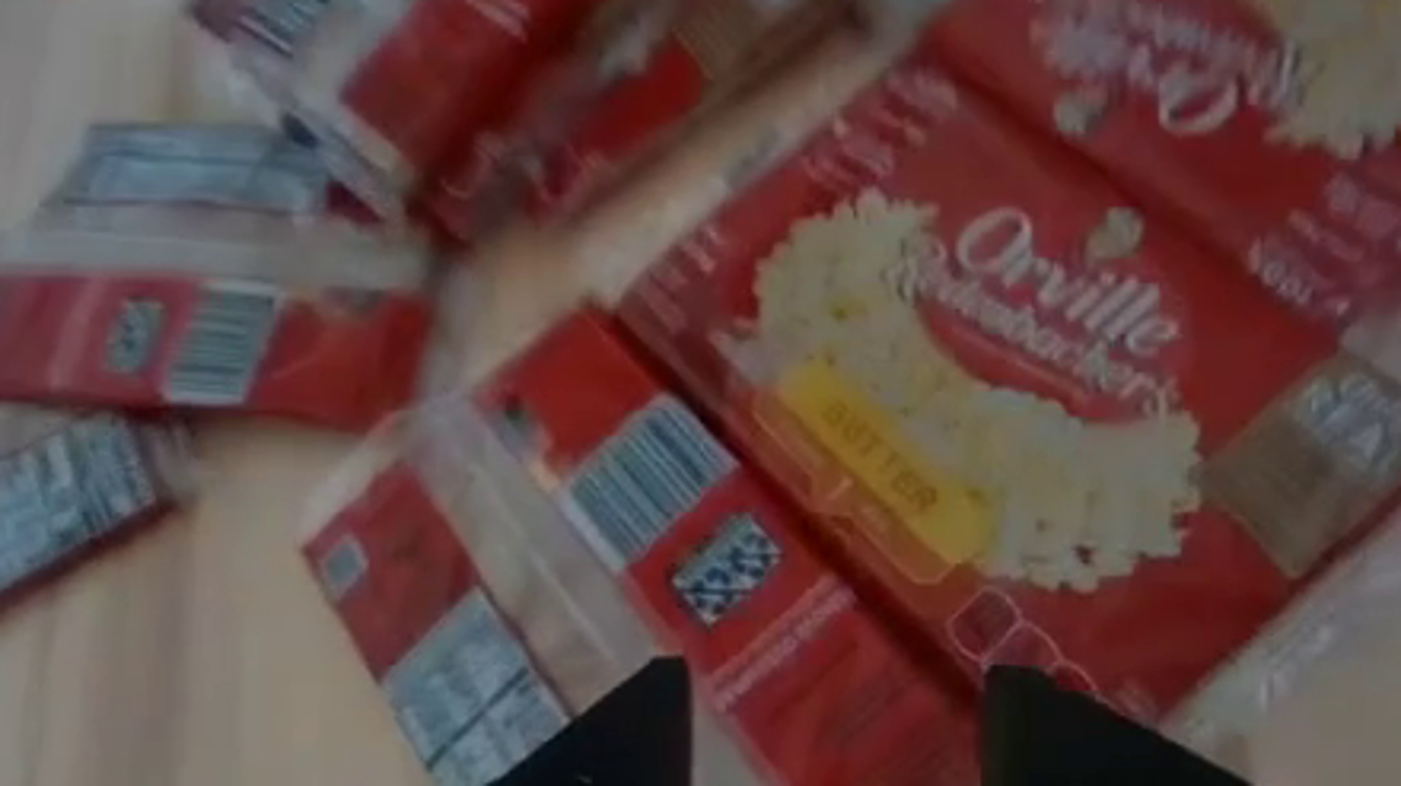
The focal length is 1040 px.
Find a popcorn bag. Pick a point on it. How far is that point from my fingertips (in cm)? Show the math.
Where the fingertips would meet: at (854, 715), depth: about 11.0 cm
Popcorn bag: at (1087, 447), depth: about 21.1 cm
Forward = object depth - fingertip depth = 21.1 - 11.0 = 10.1 cm
Right of the fingertips: about 5.7 cm
Down from the fingertips: about -3.7 cm
Distance = sqrt(forward^2 + right^2 + down^2) = sqrt(10.1^2 + 5.7^2 + (-3.7)^2) = 12.2 cm
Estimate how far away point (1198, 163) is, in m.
0.23
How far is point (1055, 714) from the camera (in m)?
0.09
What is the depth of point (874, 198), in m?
0.25
